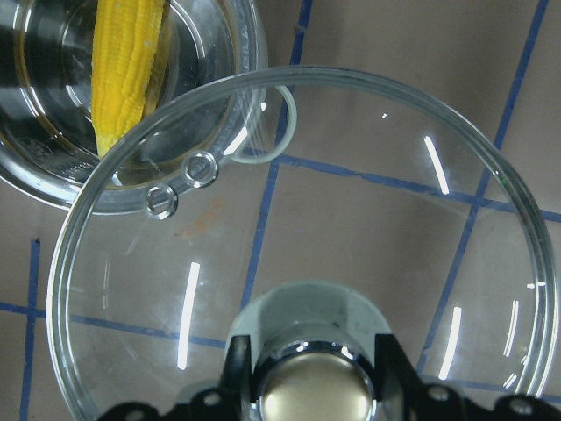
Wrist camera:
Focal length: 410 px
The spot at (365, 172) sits 45.2 cm from the camera.
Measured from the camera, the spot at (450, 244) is 47.7 cm away.
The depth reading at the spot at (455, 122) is 18.8 cm.
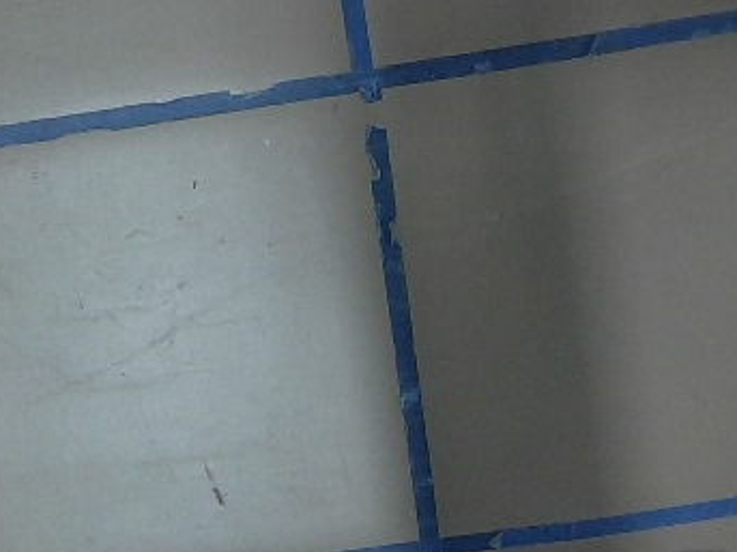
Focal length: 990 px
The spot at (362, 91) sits 45.7 cm from the camera.
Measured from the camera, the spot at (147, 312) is 47.7 cm away.
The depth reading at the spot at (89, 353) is 48.1 cm.
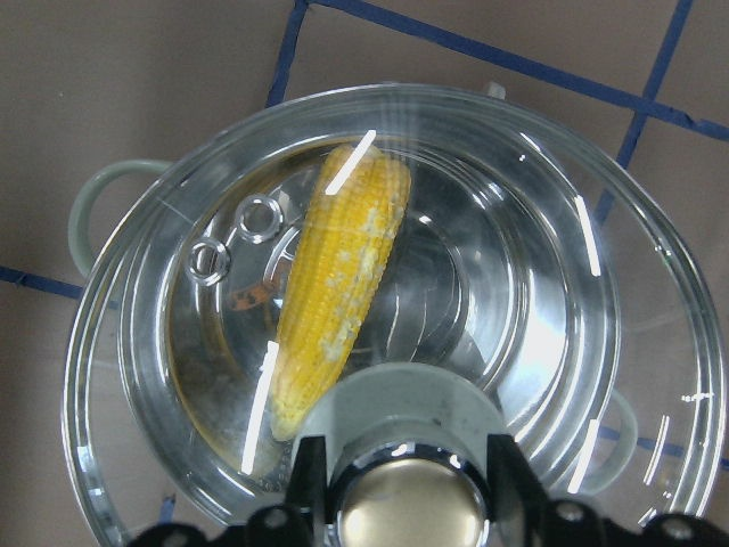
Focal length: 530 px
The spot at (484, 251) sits 31.5 cm from the camera.
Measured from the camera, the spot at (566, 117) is 36.0 cm away.
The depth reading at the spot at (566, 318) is 28.1 cm.
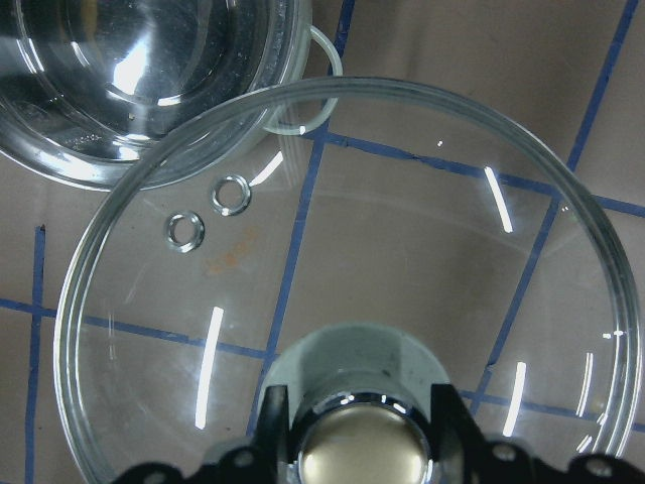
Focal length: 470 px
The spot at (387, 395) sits 13.7 cm from the camera.
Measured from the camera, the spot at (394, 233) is 45.9 cm away.
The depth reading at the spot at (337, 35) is 40.3 cm.
